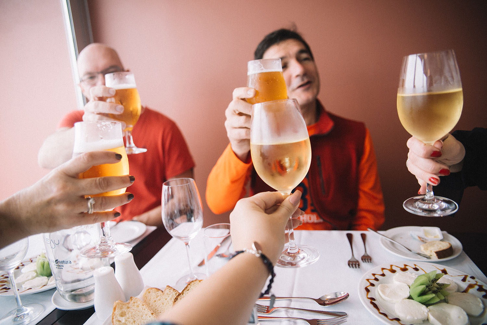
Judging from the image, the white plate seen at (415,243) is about 0.17 metres long.
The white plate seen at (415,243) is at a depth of 0.73 metres.
